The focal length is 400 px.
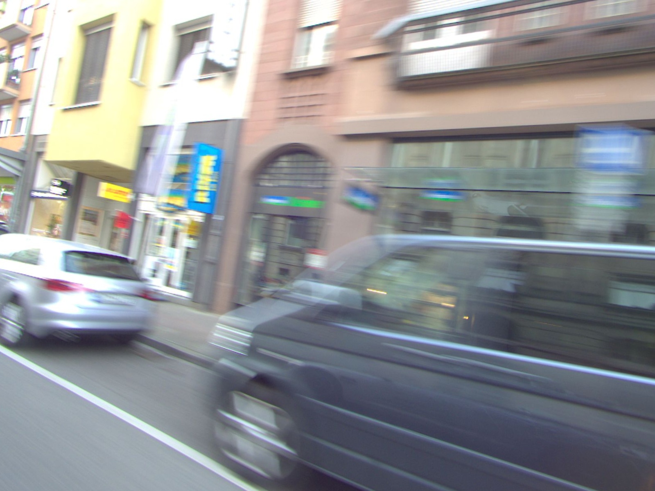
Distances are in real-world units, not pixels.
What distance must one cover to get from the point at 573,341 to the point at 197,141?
9421 mm

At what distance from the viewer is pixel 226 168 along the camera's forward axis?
33.6 ft

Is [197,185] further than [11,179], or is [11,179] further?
[11,179]

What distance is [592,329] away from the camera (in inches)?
80.2

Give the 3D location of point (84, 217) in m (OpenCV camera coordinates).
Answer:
(-8.87, -0.98, 14.80)

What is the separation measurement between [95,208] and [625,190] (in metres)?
15.8

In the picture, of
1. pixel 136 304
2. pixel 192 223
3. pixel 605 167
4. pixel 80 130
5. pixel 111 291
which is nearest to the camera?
pixel 605 167

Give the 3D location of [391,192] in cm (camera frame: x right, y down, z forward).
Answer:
(130, -104, 825)

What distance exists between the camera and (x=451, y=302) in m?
2.34

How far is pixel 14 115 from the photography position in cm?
1771

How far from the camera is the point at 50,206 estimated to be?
55.2 ft

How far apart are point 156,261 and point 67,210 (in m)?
6.05

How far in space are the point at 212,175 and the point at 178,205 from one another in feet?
5.80

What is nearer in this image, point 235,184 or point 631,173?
point 631,173

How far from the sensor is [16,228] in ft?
52.9

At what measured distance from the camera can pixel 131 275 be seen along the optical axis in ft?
21.1

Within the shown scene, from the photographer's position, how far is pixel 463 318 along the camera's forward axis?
235 centimetres

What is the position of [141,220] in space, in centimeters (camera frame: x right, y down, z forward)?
(-567, -72, 1238)

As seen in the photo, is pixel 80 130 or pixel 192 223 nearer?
pixel 192 223

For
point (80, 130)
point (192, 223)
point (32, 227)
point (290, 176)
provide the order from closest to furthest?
point (290, 176) → point (192, 223) → point (80, 130) → point (32, 227)

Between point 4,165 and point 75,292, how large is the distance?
14.7m

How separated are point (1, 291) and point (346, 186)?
18.9 feet

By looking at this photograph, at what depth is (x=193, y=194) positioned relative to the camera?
9.85m
